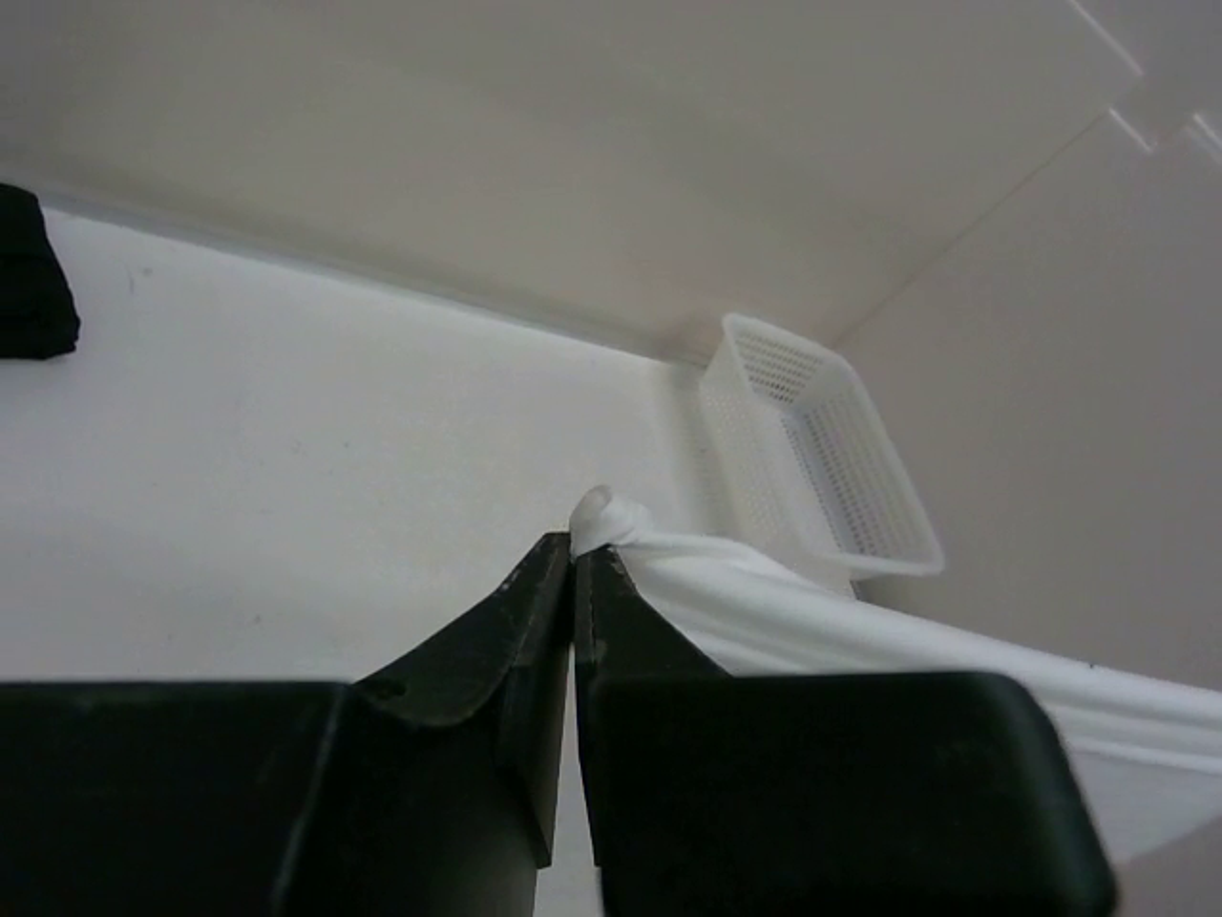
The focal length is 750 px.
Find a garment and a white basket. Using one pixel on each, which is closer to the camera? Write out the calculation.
Garment: at (41, 325), depth: about 51.0 cm
White basket: at (821, 488), depth: about 101.0 cm
Comparison: 51.0 < 101.0
Closer to the camera: garment
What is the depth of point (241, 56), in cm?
56.2
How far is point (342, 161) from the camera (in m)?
0.657
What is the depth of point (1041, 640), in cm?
79.7
